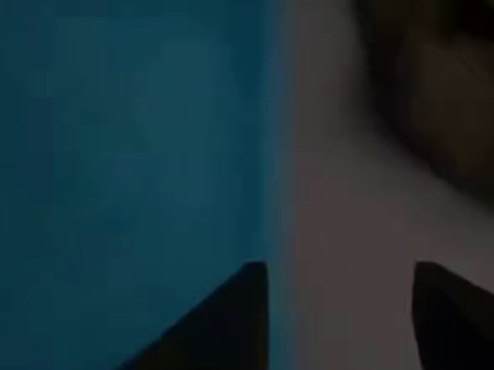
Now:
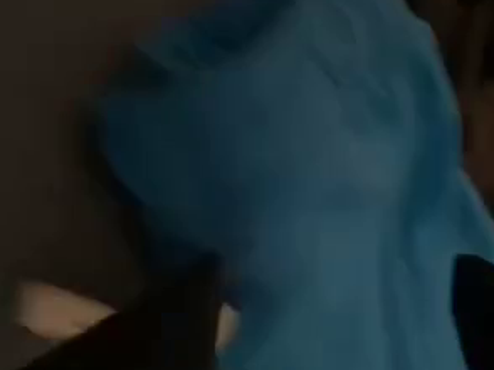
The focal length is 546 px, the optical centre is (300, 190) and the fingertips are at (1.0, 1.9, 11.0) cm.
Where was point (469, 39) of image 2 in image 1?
out of view
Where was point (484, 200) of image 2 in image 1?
[458, 188]
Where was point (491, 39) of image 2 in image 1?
out of view
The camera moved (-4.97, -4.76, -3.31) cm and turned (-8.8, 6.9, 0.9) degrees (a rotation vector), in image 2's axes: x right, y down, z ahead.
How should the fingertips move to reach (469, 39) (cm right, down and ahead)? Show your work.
Match in image 1: out of view, so can't triangulate
Estimated depth ≈ 24.5 cm
Right of the camera = (x - centre x) * depth / focal length = (469 - 300) * 24.5 / 546 = 7.6 cm
Down from the camera = (y - centre y) * depth / focal length = (39 - 190) * 24.5 / 546 = -6.8 cm
From the fingertips = (right, down, depth) - fingertips = (7.6, -6.8, 24.5) - (1.0, 1.9, 11.0) = (6.6, -8.7, 13.5) cm
Would closing now pinch that exact spot? no
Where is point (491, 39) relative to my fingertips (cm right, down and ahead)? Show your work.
Match in image 1: out of view, so can't triangulate
Estimated depth ≈ 24.7 cm
Right of the camera = (x - centre x) * depth / focal length = (491 - 300) * 24.7 / 546 = 8.6 cm
Down from the camera = (y - centre y) * depth / focal length = (39 - 190) * 24.7 / 546 = -6.8 cm
From the fingertips = (right, down, depth) - fingertips = (8.6, -6.8, 24.7) - (1.0, 1.9, 11.0) = (7.6, -8.7, 13.7) cm
Would closing now pinch that exact spot? no
